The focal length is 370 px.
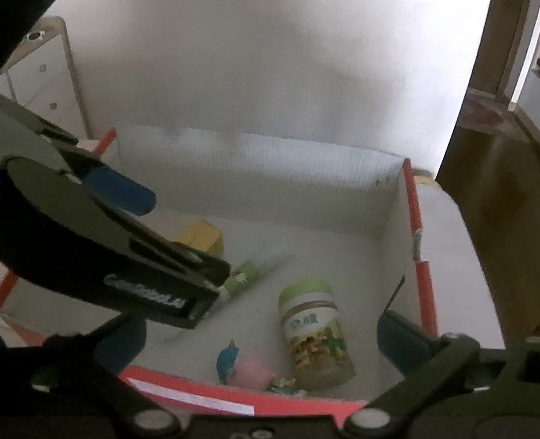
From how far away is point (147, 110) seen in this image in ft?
3.714

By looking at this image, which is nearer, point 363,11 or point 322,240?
point 322,240

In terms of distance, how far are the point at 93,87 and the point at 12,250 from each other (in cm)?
120.1

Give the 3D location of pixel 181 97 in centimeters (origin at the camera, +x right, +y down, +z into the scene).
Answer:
(-27.6, -38.4, 109.1)

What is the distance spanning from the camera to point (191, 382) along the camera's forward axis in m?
0.171

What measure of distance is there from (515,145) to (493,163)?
387 millimetres

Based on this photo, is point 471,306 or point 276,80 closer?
point 471,306

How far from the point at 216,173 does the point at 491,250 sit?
142.1 cm

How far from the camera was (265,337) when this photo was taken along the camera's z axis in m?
0.288

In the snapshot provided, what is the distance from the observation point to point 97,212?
11.4 cm

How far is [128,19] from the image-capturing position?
90.3 cm

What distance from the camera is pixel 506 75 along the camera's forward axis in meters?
2.182

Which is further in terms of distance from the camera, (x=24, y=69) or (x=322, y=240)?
(x=24, y=69)

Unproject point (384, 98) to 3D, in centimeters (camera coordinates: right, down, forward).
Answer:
(34.5, -36.3, 102.6)

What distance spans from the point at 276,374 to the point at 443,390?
7.81 inches

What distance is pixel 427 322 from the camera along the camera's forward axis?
192 mm

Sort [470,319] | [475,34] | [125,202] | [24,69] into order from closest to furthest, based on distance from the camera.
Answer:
[125,202]
[470,319]
[24,69]
[475,34]

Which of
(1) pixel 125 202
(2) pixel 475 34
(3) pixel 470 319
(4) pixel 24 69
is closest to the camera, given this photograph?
(1) pixel 125 202

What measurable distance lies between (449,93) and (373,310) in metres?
0.931

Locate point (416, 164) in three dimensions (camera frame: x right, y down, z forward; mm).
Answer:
(504, -192, 1180)

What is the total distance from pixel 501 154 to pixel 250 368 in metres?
2.182

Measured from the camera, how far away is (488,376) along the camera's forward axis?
0.081 m

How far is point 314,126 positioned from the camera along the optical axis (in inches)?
44.36
